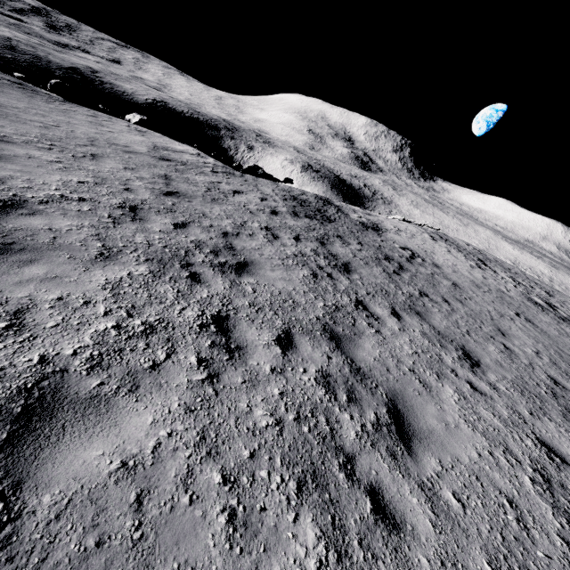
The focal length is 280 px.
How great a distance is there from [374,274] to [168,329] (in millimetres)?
7594

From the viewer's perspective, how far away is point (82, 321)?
10.5 ft

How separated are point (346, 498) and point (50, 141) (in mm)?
11276

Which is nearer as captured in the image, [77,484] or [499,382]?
[77,484]

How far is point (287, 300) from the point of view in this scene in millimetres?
5711

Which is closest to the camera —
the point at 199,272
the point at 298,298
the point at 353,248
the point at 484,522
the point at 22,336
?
the point at 22,336

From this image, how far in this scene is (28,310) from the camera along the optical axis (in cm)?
304

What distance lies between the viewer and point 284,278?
21.9 feet

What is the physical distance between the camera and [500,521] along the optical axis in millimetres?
3107

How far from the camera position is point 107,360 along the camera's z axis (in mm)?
2877

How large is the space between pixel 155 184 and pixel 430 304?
947cm

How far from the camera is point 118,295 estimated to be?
3826 mm

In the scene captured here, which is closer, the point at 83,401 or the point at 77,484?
the point at 77,484

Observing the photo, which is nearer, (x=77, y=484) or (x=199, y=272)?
(x=77, y=484)

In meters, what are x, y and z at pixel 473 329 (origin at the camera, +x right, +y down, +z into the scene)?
(5.86, 1.37, 8.86)

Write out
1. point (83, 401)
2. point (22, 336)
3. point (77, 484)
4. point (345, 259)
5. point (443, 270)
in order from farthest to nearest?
1. point (443, 270)
2. point (345, 259)
3. point (22, 336)
4. point (83, 401)
5. point (77, 484)

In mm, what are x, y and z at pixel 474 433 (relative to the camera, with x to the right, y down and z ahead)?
(2905, 2276, 4375)

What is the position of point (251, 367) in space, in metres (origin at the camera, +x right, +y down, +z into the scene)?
(-0.43, 1.05, 3.63)

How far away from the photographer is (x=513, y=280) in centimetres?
2155

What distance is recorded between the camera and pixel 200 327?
12.8 feet

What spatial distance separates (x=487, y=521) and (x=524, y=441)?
2.41 m

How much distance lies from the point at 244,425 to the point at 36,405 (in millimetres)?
1739

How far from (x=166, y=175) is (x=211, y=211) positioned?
2.89 m
